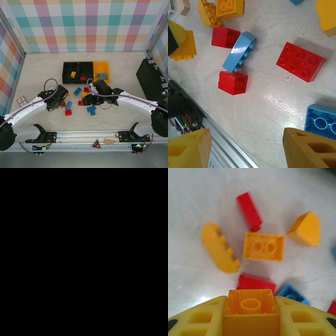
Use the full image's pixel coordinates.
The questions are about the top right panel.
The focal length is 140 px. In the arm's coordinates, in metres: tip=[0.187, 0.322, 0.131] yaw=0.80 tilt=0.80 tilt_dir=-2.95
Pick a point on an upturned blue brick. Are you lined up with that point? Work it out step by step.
Upturned blue brick: pixel (331, 122)
Where the gripper would land, going straight down: (305, 106)
Error right in the picture ≈ 0.034 m
Error up in the picture ≈ -0.010 m
Picture right, in the arm's axes = (cos(yaw), sin(yaw)) = (cos(0.80), sin(0.80)) = (0.697, 0.717)
Picture up, in the arm's axes = (-sin(yaw), cos(yaw)) = (-0.717, 0.697)
Move = error right * picture right + error up * picture up = 0.034 * (0.697, 0.717) + (-0.010) * (-0.717, 0.697) = (0.031, 0.017) m
Goal = tip + move = (0.187, 0.322) + (0.031, 0.017) = (0.218, 0.339) m
Length of the move = sqrt(0.031^2 + 0.017^2) = 0.035 m
Lined up (within 0.02 m)? 0.035 >= 0.02, so no
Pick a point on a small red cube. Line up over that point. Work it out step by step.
Small red cube: pixel (233, 82)
Where the gripper would land, going straight down: (305, 106)
Error right in the picture ≈ -0.101 m
Error up in the picture ≈ 0.030 m
Picture right, in the arm's axes = (cos(yaw), sin(yaw)) = (cos(0.80), sin(0.80)) = (0.697, 0.717)
Picture up, in the arm's axes = (-sin(yaw), cos(yaw)) = (-0.717, 0.697)
Move = error right * picture right + error up * picture up = -0.101 * (0.697, 0.717) + 0.030 * (-0.717, 0.697) = (-0.092, -0.052) m
Goal = tip + move = (0.187, 0.322) + (-0.092, -0.052) = (0.095, 0.270) m
Length of the move = sqrt((-0.092)^2 + (-0.052)^2) = 0.106 m
Lined up before moving (within 0.02 m)? 0.106 >= 0.02, so no
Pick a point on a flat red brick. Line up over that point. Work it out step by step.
Flat red brick: pixel (301, 62)
Where the gripper would land, going straight down: (305, 106)
Error right in the picture ≈ 0.002 m
Error up in the picture ≈ 0.055 m
Picture right, in the arm's axes = (cos(yaw), sin(yaw)) = (cos(0.80), sin(0.80)) = (0.697, 0.717)
Picture up, in the arm's axes = (-sin(yaw), cos(yaw)) = (-0.717, 0.697)
Move = error right * picture right + error up * picture up = 0.002 * (0.697, 0.717) + 0.055 * (-0.717, 0.697) = (-0.038, 0.040) m
Goal = tip + move = (0.187, 0.322) + (-0.038, 0.040) = (0.149, 0.362) m
Length of the move = sqrt((-0.038)^2 + 0.040^2) = 0.055 m
Lined up before moving (within 0.02 m)? 0.055 >= 0.02, so no
